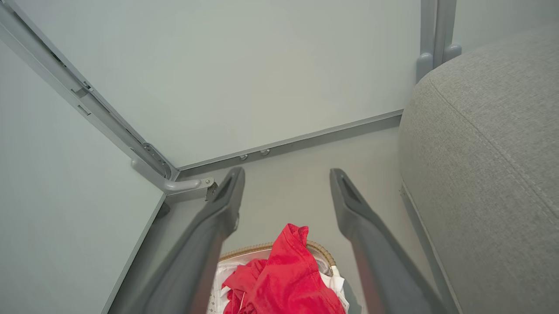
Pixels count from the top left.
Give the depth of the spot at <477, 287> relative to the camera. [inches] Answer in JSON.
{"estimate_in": 8.3}
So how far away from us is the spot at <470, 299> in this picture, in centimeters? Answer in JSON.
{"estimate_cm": 22.8}
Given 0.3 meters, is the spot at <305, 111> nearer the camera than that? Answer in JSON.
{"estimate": false}
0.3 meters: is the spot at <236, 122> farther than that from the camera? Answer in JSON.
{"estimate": true}
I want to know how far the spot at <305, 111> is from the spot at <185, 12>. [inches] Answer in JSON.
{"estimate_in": 15.9}
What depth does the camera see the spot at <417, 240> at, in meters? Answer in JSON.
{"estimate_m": 0.429}
